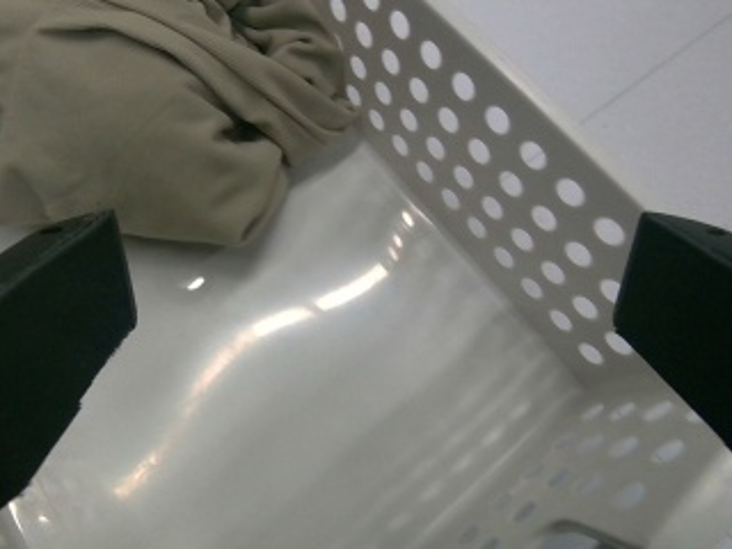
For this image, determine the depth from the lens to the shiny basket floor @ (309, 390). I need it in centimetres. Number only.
18.4
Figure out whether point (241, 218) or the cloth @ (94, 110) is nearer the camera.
cloth @ (94, 110)
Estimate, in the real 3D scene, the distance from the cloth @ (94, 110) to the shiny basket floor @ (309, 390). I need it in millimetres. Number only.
118
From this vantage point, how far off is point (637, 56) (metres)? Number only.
0.255
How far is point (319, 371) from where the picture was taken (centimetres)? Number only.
18.6
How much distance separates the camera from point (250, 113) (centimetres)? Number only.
17.7
